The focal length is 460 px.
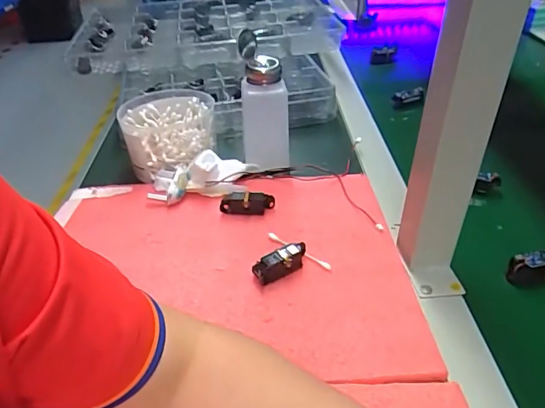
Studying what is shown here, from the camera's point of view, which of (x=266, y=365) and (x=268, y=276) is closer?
(x=266, y=365)

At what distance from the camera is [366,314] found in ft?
1.232

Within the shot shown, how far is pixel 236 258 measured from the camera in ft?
1.422

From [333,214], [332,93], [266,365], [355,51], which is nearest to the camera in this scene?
[266,365]

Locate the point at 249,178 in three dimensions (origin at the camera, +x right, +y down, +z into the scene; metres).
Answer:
(-0.027, -0.029, 0.532)

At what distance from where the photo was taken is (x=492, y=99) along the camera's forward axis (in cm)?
33.4

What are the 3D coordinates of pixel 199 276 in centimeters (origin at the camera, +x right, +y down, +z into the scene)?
(-6.7, 6.6, 41.8)

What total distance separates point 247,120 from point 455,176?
0.849 ft

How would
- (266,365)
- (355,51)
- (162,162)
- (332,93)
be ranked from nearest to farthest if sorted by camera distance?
(266,365)
(162,162)
(332,93)
(355,51)

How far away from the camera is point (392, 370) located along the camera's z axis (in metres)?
0.338

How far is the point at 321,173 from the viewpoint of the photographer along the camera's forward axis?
54.9 cm

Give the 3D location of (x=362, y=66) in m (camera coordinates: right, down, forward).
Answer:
(0.206, -0.318, 1.082)

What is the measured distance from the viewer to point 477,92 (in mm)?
331

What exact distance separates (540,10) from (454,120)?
74.0 cm

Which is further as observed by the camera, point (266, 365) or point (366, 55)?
point (366, 55)

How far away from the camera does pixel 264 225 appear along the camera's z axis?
18.56 inches

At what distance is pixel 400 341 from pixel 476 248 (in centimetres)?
34.0

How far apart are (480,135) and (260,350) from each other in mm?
225

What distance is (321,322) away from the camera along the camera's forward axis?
0.372m

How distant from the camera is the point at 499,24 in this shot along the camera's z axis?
0.997ft

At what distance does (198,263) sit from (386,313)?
0.173 metres

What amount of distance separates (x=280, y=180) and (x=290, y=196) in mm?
29

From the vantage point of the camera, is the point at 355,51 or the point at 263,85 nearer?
the point at 263,85
